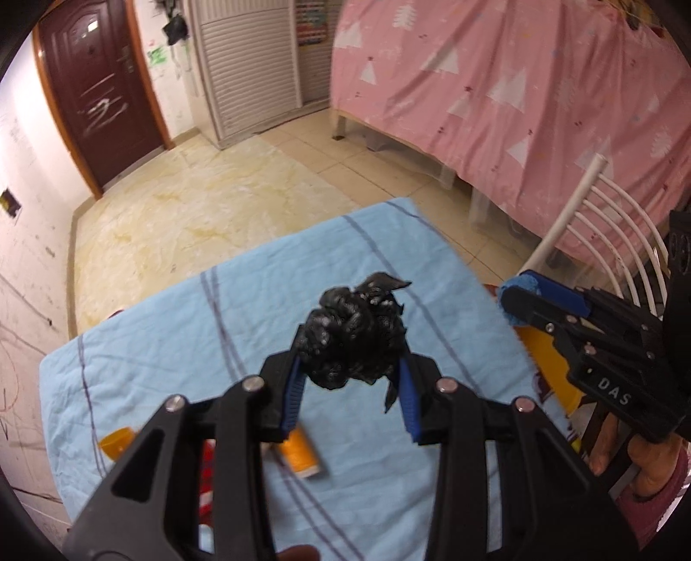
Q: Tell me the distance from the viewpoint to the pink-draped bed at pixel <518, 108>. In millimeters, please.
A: 818 mm
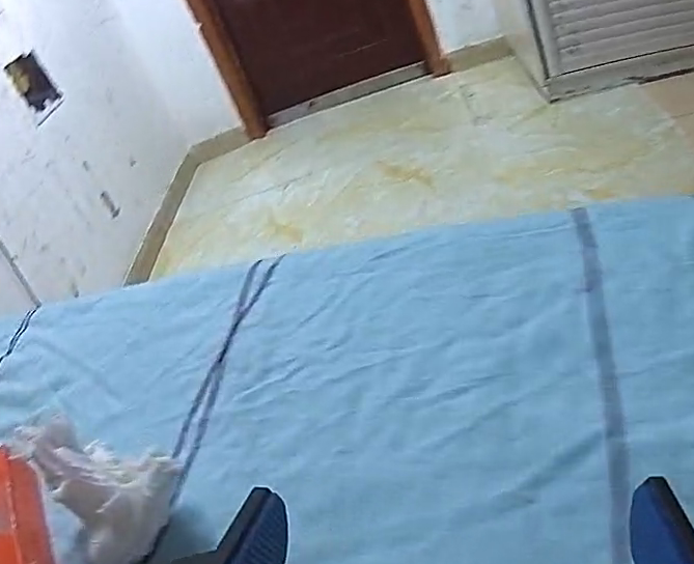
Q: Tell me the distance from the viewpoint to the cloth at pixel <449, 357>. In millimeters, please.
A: 234 mm
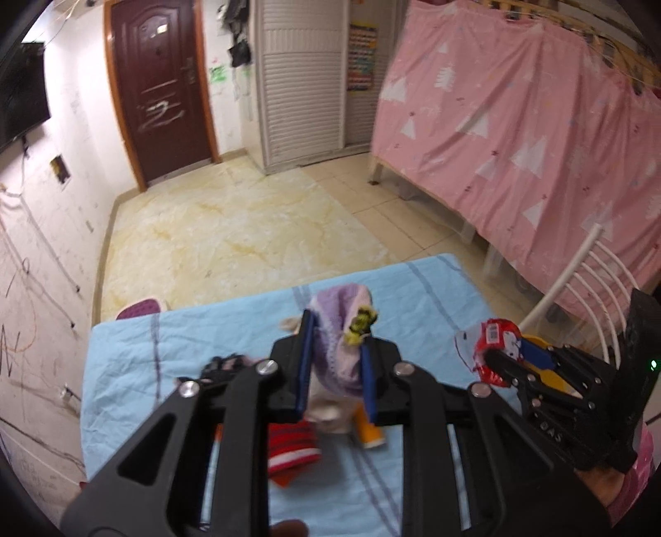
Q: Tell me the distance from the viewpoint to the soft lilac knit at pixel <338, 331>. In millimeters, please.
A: 100 mm
